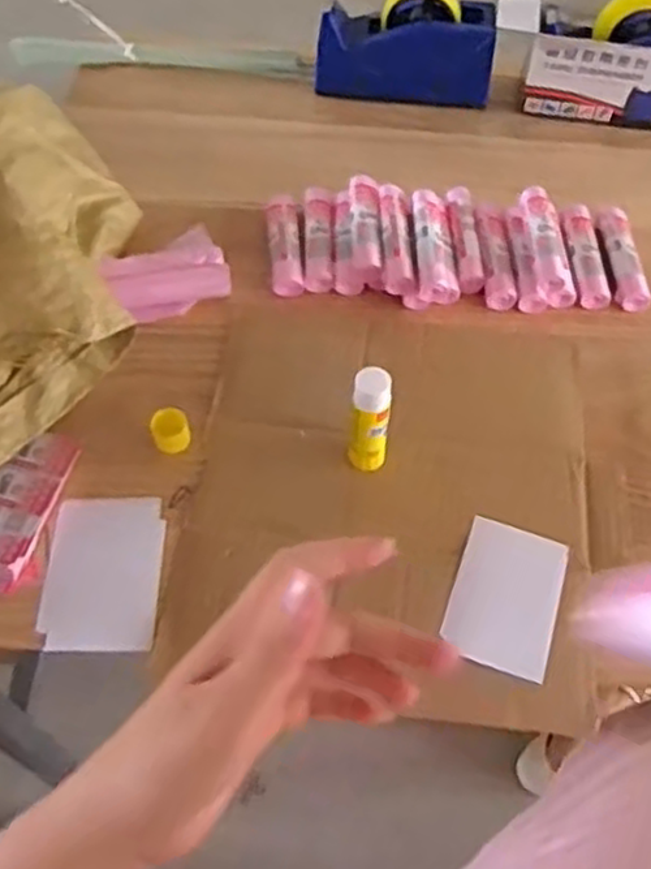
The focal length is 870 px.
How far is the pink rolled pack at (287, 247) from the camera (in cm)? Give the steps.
Edge pixels: (280, 196), (288, 299)
Real size ≈ 10.4 cm
Size in pixels = √((288 - 280)² + (299 - 196)²) = 103 px
Depth = focal length × real size / size in pixels = 870 × 10.4 / 103 = 87.8 cm
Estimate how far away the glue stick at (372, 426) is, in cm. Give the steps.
Edge pixels: (375, 366), (364, 473)
Real size ≈ 8.7 cm
Size in pixels = √((375 - 364)² + (473 - 366)²) = 108 px
Depth = focal length × real size / size in pixels = 870 × 8.7 / 108 = 70.1 cm
